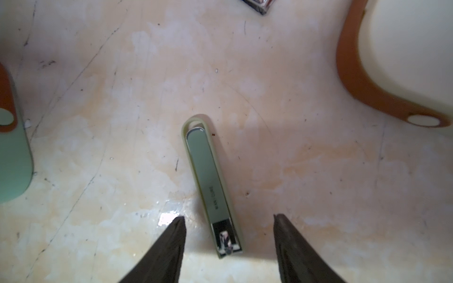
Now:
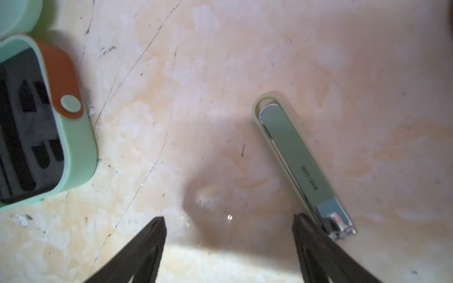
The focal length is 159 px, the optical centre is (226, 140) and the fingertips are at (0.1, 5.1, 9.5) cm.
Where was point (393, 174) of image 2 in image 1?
[299, 187]
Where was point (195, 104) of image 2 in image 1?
[133, 121]
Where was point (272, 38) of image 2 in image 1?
[202, 66]
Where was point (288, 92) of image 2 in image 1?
[215, 115]
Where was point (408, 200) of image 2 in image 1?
[310, 208]
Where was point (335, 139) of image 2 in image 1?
[254, 156]
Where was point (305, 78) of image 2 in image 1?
[229, 103]
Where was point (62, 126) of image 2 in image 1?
out of view
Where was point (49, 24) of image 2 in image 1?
out of view
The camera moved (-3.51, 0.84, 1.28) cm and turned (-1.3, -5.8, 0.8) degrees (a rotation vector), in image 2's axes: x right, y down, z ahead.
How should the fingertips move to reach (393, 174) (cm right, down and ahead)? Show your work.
Same point in image 1: (299, 187)
Lens distortion: small
Corrected for the turn = (299, 187) rotated by (1.3, 5.8, -0.8) degrees = (320, 184)
Disparity in x = 320 - 393 = -73 px
Pixels from centre = 320 - 226 = 94 px
Depth = (focal length * move right - pixels from centre * move ahead) / disparity = (159 * (-3.51) - 94 * 1.28) / (-73) = (-558.09 - 120.32) / (-73) = -678.41 / (-73) = 9.3 cm
Right of the camera = (x - centre x) * depth / focal length = (393 - 226) * 9.3 / 159 = 9.8 cm
Down from the camera = (y - centre y) * depth / focal length = (174 - 140) * 9.3 / 159 = 2.0 cm
Offset = (right, down, depth) - fingertips = (9.8, 2.0, 9.3) - (0.1, 5.1, 9.5) = (9.7, -3.1, -0.2) cm
Between the fingers? no
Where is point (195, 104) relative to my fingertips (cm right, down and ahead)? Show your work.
Same point in image 1: (133, 121)
Lens distortion: small
Corrected for the turn = (133, 121) rotated by (1.3, 5.8, -0.8) degrees = (153, 120)
Disparity in x = 153 - 195 = -42 px
Pixels from centre = 153 - 226 = -73 px
Depth = (focal length * move right - pixels from centre * move ahead) / disparity = (159 * (-3.51) - (-73) * 1.28) / (-42) = (-558.09 - (-93.44)) / (-42) = -464.65 / (-42) = 11.1 cm
Right of the camera: about -2.1 cm
Down from the camera: about -2.3 cm
Offset = (right, down, depth) - fingertips = (-2.1, -2.3, 11.1) - (0.1, 5.1, 9.5) = (-2.2, -7.4, 1.6) cm
Between the fingers? no
